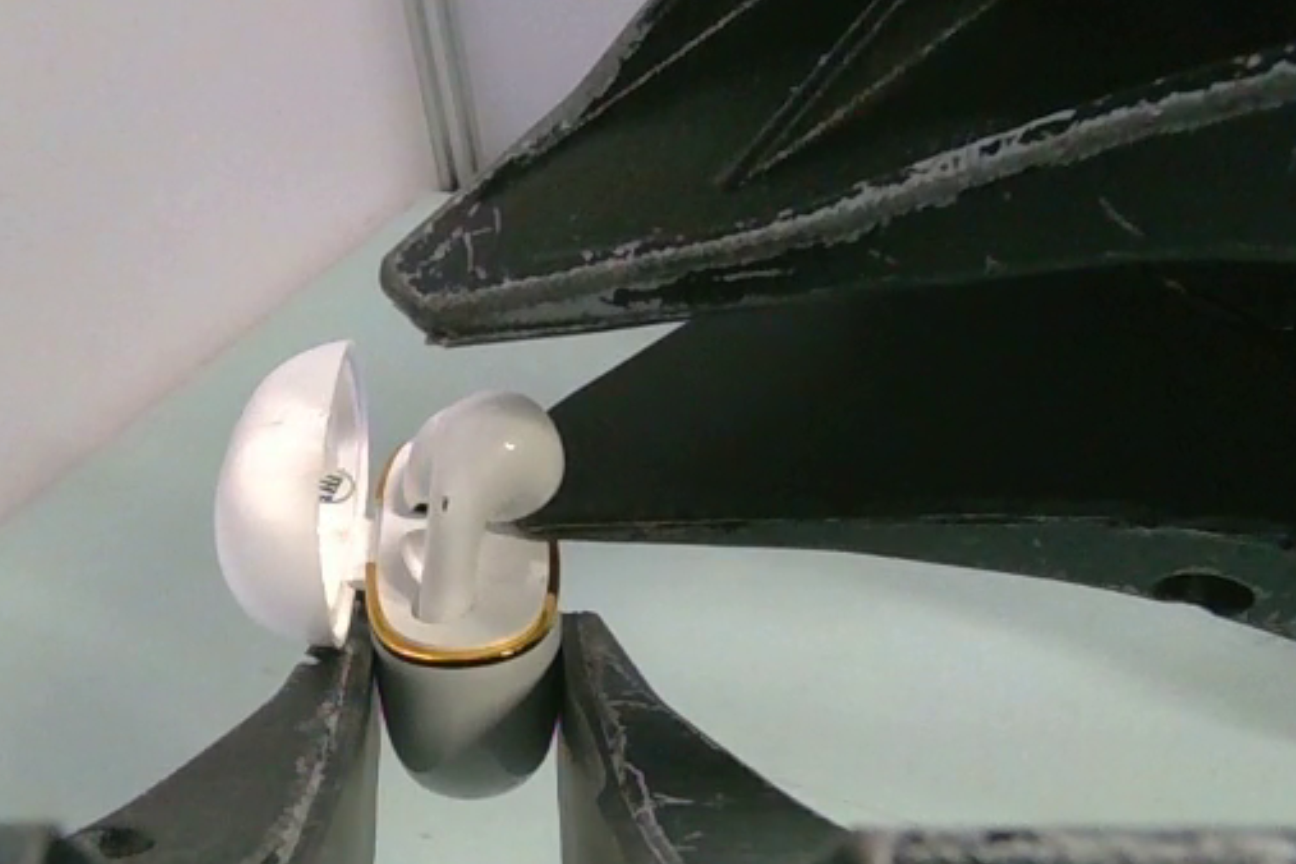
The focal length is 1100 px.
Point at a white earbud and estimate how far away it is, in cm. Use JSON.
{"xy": [481, 471], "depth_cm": 12.7}
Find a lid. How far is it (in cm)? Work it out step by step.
Position in the image: (292, 530)
Edges: (216, 493), (366, 493)
Span in the image = 366 − 216 = 150 px
Real span ≈ 1.8 cm
Depth = focal length × real span ÷ span in the image = 1100 × 1.8 ÷ 150 = 13.2 cm
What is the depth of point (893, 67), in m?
0.100
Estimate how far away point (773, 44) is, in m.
0.111
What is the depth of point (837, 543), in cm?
12.5
